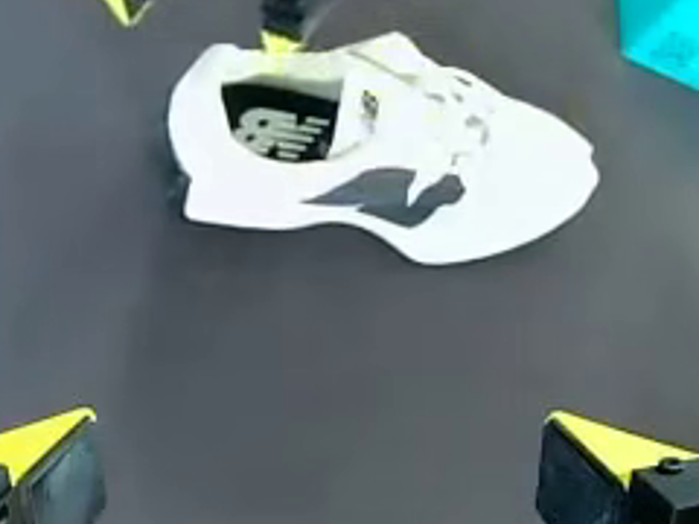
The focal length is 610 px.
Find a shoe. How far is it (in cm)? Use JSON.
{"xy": [371, 138], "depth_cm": 32.8}
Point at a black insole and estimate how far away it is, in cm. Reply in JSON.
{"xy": [278, 123], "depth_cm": 38.3}
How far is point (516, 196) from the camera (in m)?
0.385
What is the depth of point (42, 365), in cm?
34.9
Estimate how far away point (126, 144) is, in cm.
40.9
